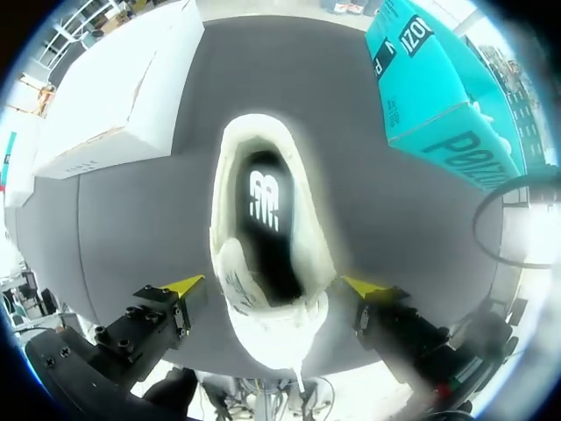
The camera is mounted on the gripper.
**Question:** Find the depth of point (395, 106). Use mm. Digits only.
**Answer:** 188

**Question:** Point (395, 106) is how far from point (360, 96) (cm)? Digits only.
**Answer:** 6

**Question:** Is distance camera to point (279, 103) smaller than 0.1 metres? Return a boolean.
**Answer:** False

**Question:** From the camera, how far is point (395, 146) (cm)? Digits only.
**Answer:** 22

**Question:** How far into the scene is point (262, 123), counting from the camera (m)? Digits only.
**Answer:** 0.11

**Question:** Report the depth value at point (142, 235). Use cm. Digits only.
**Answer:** 22

